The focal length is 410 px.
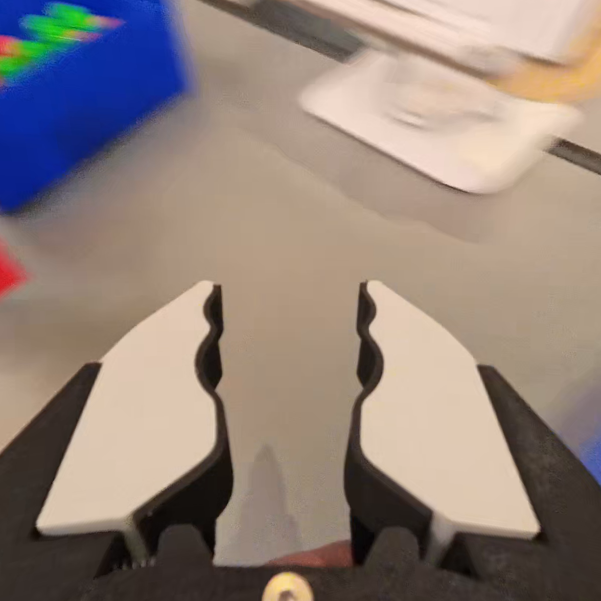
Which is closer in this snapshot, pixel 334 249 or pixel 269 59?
pixel 334 249

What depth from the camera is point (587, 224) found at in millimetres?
346

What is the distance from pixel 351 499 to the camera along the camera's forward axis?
3.03 inches

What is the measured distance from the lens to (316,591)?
49mm

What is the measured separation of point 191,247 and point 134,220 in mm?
75

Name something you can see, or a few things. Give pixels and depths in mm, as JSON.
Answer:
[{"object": "white stand", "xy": [439, 134], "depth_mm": 418}, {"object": "table", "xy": [333, 239], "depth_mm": 366}]

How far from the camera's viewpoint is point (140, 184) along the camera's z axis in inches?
17.02

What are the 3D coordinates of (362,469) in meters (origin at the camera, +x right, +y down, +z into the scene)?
(0.010, 0.029, 0.070)

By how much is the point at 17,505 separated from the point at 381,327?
8.0cm

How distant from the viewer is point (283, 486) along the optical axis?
0.852 ft

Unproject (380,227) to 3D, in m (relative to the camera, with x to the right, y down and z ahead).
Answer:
(0.070, -0.063, 0.368)

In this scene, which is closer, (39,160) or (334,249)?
(334,249)

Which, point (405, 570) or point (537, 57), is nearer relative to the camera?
point (405, 570)

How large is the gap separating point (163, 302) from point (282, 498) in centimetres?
18.7

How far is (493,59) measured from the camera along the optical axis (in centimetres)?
25.7

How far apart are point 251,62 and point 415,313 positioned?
530mm

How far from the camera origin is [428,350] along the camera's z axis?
0.096m

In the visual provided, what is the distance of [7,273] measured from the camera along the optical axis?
251 mm
